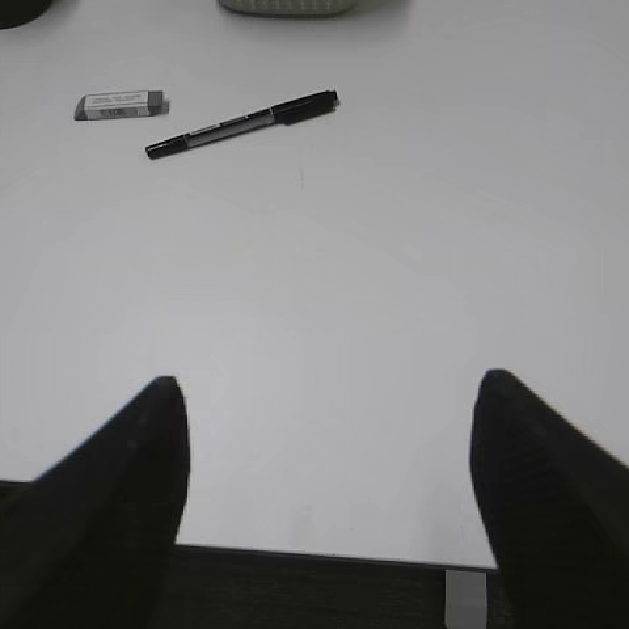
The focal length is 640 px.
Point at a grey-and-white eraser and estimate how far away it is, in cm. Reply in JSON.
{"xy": [114, 105], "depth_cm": 45.2}
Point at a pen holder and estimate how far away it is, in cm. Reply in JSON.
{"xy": [0, 19], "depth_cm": 50.1}
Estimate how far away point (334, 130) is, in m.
0.450
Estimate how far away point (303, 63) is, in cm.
48.4
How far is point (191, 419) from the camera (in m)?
0.347
